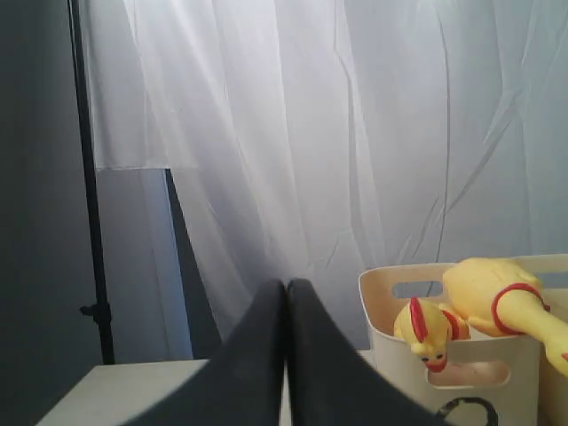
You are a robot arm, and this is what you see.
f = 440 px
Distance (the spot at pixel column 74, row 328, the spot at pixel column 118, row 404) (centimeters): 48.1
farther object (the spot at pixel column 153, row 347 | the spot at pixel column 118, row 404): spot at pixel column 153, row 347
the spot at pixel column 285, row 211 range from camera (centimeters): 86.8
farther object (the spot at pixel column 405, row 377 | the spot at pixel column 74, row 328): spot at pixel column 74, row 328
